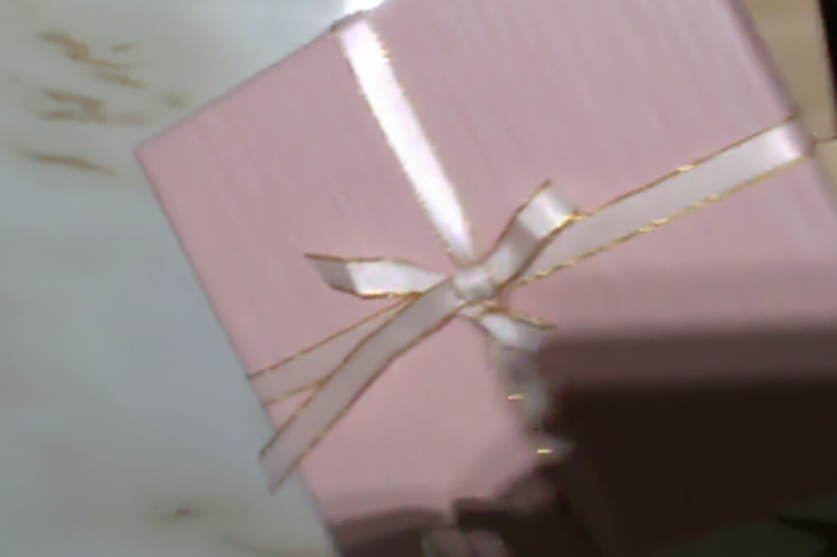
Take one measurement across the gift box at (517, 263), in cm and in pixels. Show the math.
Physical size ~ 14.6 cm
Opposite edges: (250, 372), (812, 144)
Apparent size = sqrt((812 - 250)**2 + (372 - 144)**2) = 606 px
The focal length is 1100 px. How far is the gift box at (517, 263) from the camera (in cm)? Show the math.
Depth = focal length * physical size / apparent size = 1100 * 14.6 / 606 = 26.5 cm
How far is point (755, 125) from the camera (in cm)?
24.2
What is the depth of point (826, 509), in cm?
34.2
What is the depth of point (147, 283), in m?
0.369
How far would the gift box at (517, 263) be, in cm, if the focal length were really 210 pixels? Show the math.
Depth = focal length * physical size / apparent size = 210 * 14.6 / 606 = 5.1 cm
